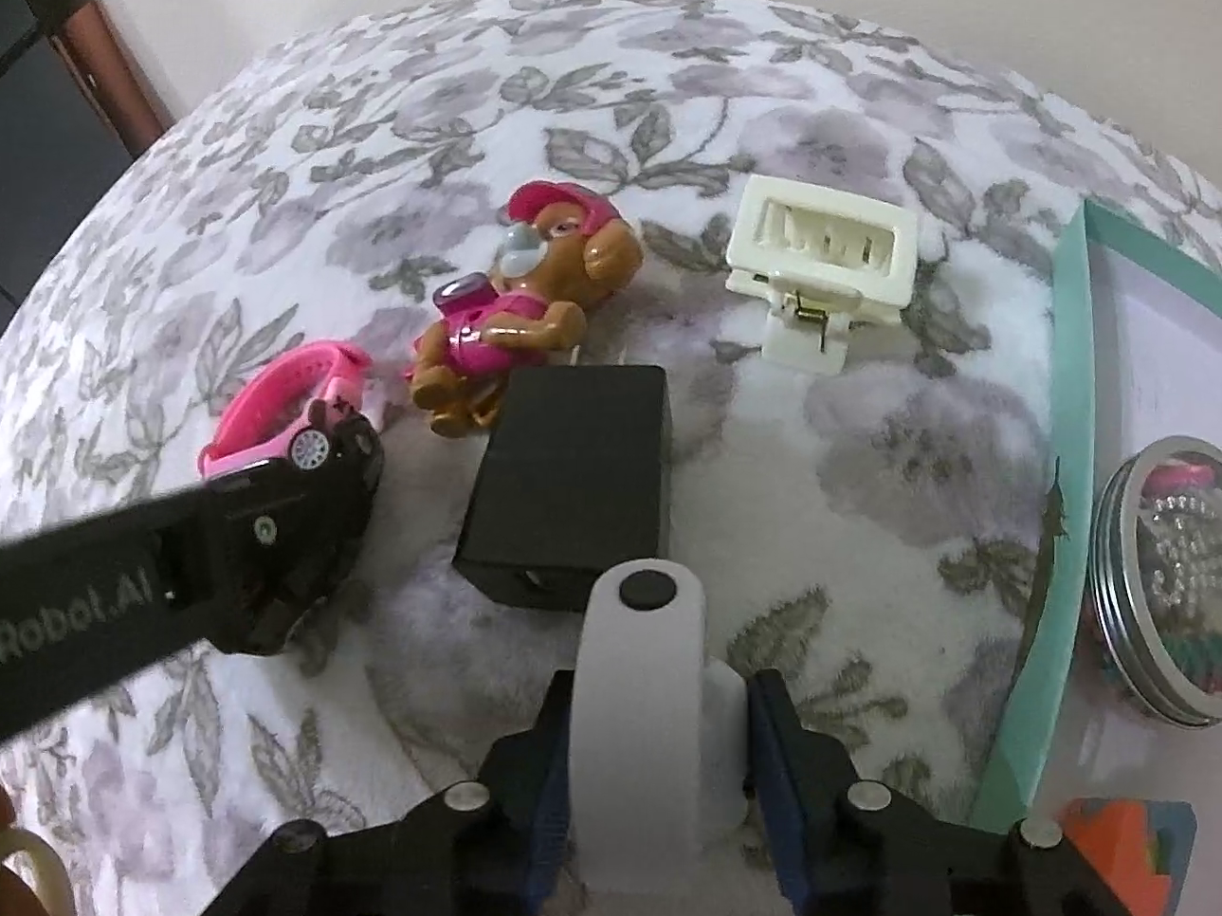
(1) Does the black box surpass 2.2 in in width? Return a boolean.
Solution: False
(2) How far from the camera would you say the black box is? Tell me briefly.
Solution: About 4.6 in from the camera.
